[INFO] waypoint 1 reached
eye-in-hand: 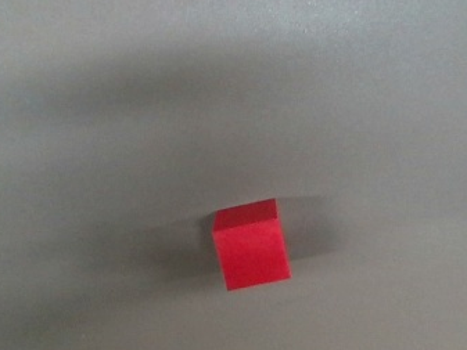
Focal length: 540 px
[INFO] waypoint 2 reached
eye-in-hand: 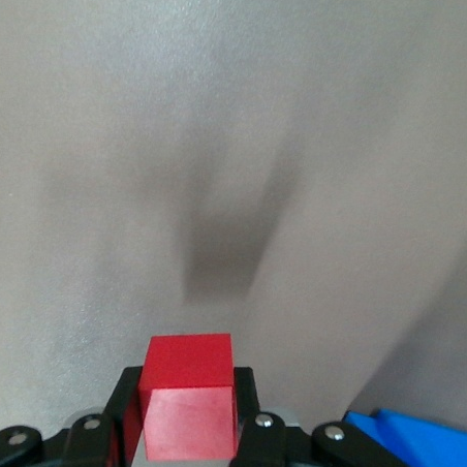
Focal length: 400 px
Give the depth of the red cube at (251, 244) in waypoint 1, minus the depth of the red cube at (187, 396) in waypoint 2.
5.5 inches.
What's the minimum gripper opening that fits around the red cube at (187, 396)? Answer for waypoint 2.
1.3 inches.
